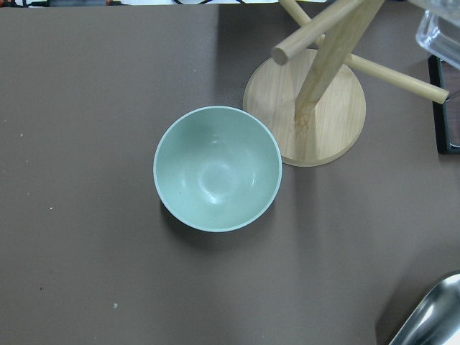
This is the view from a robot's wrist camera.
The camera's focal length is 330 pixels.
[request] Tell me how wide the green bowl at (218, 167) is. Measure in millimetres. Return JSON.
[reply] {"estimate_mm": 133}
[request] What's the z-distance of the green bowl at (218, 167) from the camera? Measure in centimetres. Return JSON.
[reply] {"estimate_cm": 39.6}
